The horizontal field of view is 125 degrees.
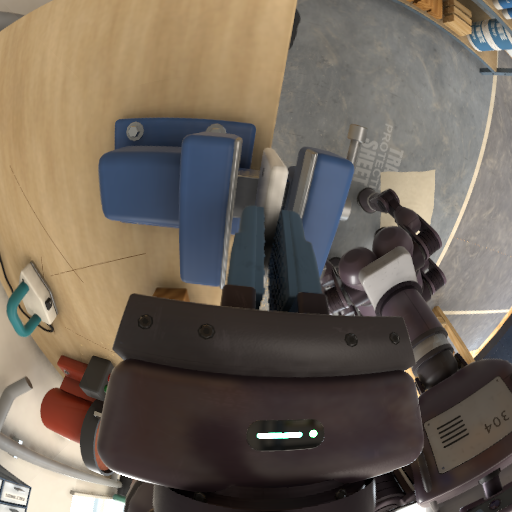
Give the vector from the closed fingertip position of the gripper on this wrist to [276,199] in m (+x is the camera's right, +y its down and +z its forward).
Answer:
(0.004, -0.016, -0.017)

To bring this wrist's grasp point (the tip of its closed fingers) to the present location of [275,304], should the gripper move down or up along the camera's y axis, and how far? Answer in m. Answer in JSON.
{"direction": "down", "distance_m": 0.033}

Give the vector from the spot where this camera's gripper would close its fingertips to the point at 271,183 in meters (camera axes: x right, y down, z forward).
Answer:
(0.002, -0.023, -0.021)

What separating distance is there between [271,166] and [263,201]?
20 mm

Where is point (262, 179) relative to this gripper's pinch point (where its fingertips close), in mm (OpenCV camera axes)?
(-2, -38, 18)

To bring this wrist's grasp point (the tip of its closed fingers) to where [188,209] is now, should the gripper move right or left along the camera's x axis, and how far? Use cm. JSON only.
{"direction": "left", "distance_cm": 4.8}

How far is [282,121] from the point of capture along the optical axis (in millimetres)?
938

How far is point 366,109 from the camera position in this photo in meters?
0.887

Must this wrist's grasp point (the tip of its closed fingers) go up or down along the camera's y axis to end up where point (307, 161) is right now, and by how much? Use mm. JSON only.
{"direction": "up", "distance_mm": 47}

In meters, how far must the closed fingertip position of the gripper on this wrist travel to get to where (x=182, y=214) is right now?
0.057

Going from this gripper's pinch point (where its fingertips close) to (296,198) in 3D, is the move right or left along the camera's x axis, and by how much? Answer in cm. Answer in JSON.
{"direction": "right", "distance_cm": 2.2}

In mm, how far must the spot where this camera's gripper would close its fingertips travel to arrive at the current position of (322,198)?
44

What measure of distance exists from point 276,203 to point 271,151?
6.1cm

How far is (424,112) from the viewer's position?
0.855 m

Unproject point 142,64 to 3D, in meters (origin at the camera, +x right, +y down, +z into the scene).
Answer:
(-0.126, -0.213, 0.179)

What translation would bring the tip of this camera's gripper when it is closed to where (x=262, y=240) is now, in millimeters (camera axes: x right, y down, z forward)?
(-3, 5, -31)

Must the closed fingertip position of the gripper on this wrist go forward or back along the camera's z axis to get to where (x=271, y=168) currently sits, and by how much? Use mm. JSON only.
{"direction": "back", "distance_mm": 23}

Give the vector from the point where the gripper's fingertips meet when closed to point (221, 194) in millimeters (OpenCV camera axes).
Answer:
(-27, -25, 7)

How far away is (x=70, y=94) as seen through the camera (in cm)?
18.2

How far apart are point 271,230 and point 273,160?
38 millimetres
